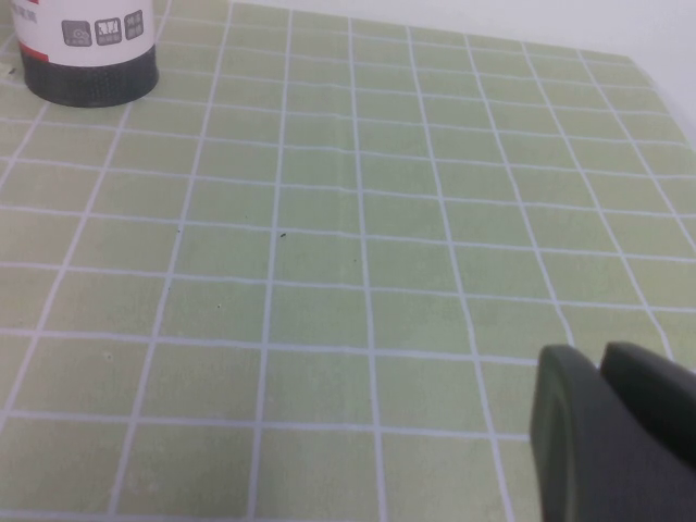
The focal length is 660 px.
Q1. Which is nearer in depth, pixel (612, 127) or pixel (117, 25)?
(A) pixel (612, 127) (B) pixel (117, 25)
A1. (B)

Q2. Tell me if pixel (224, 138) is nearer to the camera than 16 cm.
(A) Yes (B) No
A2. (B)

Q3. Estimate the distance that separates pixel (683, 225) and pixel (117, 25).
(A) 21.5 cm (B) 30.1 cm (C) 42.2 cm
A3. (B)

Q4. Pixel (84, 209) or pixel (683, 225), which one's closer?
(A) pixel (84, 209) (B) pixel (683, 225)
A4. (A)

